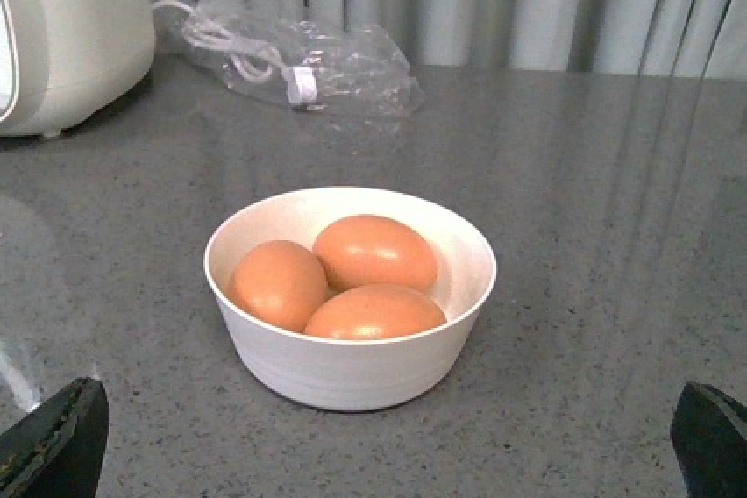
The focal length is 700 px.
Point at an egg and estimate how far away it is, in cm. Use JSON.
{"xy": [377, 311], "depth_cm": 25.7}
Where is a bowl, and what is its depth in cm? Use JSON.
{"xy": [339, 376], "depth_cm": 25.2}
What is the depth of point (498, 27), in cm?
69.4
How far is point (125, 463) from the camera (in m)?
0.248
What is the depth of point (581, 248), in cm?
38.4
